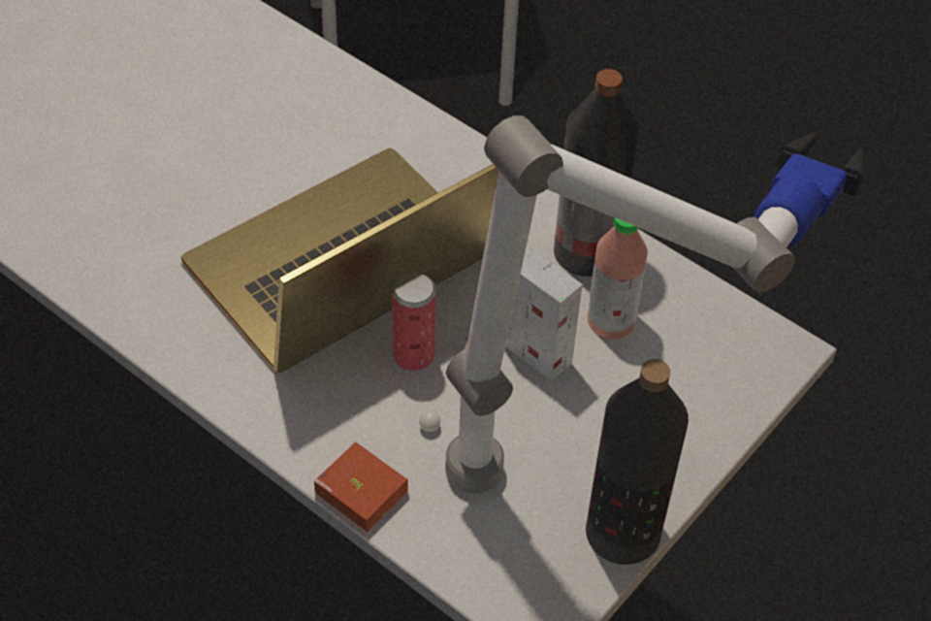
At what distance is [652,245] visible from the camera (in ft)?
6.845

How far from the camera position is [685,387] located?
6.362 feet

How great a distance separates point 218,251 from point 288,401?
0.254 m

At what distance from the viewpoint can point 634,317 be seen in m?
1.974

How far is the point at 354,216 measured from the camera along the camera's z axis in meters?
2.089

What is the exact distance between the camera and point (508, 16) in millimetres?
3243

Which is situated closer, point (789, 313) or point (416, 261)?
point (416, 261)

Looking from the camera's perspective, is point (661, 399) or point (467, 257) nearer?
point (661, 399)

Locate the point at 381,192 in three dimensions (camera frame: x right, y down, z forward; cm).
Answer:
(-11.4, -16.0, 211.8)

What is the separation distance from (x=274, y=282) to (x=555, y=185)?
63.8 centimetres

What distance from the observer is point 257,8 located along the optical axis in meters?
2.369

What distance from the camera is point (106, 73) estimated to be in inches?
89.36

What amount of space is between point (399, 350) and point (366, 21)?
6.018 feet

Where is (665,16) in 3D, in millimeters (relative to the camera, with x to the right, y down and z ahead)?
(469, -689, 3642)

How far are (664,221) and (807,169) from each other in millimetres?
274

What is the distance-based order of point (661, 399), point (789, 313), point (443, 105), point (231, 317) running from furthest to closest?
point (443, 105)
point (789, 313)
point (231, 317)
point (661, 399)

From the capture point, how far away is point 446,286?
2.032 metres
